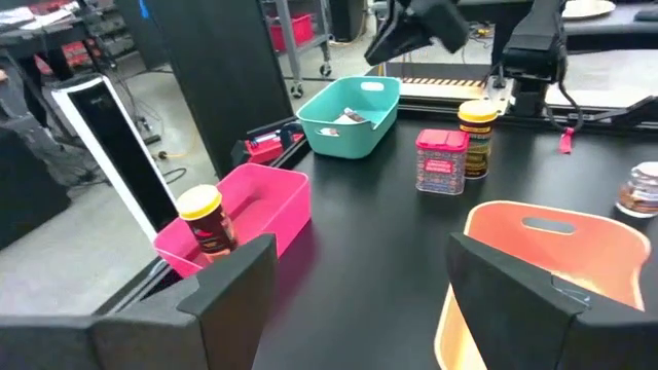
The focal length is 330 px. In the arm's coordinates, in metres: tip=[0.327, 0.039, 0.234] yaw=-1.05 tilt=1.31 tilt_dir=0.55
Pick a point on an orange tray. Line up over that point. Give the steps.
Orange tray: pixel (561, 256)
Spot straight below the gripper: below the picture
Gap right in the picture ≈ 0.205 m
Gap up in the picture ≈ 0.160 m
Picture right, in the arm's axes = (cos(yaw), sin(yaw)) = (cos(-1.05), sin(-1.05)) = (0.498, -0.867)
Picture up, in the arm's axes = (-sin(yaw), cos(yaw)) = (0.867, 0.498)
Move = gap right × picture right + gap up × picture up = 0.205 × (0.498, -0.867) + 0.160 × (0.867, 0.498) = (0.241, -0.098) m
Target = tip + move = (0.327, 0.039) + (0.241, -0.098) = (0.568, -0.059) m
Length of the move = √(0.241² + (-0.098)²) = 0.260 m
Lined up already (within 0.02 m)? 0.260 ≥ 0.02, so no
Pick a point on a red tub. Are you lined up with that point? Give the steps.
Red tub: pixel (442, 159)
Spot straight below the gripper: below the picture
Gap right in the picture ≈ 0.124 m
Gap up in the picture ≈ 0.319 m
Picture right, in the arm's axes = (cos(yaw), sin(yaw)) = (cos(-1.05), sin(-1.05)) = (0.498, -0.867)
Picture up, in the arm's axes = (-sin(yaw), cos(yaw)) = (0.867, 0.498)
Move = gap right × picture right + gap up × picture up = 0.124 × (0.498, -0.867) + 0.319 × (0.867, 0.498) = (0.338, 0.051) m
Target = tip + move = (0.327, 0.039) + (0.338, 0.051) = (0.665, 0.090) m
Length of the move = √(0.338² + 0.051²) = 0.342 m
Lined up (within 0.02 m)? 0.342 ≥ 0.02, so no
